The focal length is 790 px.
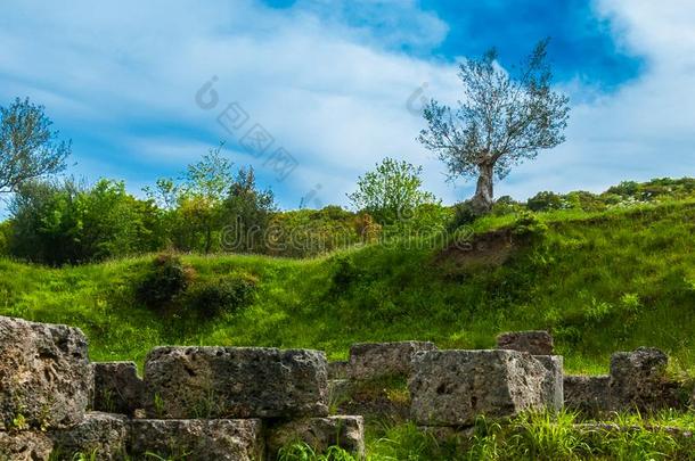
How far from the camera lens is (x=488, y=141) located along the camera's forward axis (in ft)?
132

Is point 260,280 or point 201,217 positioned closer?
point 260,280

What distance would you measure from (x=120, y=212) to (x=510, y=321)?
30314 millimetres

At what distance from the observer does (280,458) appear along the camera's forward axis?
6480 millimetres

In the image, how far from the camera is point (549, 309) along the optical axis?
25078mm

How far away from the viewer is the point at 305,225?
55.5 metres

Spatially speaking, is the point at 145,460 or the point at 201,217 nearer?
the point at 145,460

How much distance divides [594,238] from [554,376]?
21.4 meters

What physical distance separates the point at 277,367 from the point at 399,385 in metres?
6.14

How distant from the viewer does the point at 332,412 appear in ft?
23.8

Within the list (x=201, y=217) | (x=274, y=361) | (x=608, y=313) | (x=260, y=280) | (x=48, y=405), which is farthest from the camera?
(x=201, y=217)

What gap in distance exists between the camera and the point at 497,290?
2733cm

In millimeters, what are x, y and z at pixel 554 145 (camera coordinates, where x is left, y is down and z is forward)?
(-10493, -4336, 40188)

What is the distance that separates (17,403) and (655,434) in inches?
216

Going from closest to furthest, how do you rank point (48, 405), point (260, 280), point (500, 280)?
point (48, 405), point (500, 280), point (260, 280)

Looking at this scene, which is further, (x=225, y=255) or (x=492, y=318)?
(x=225, y=255)

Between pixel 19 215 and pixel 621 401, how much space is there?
138 feet

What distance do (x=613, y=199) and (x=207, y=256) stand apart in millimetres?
30744

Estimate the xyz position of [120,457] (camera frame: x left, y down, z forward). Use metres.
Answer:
(1.76, 1.75, 6.12)

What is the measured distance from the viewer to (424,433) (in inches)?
305

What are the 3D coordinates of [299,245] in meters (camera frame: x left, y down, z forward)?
(3.07, 0.94, 50.16)

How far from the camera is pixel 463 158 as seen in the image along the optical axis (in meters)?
40.1

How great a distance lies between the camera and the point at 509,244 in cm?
3009
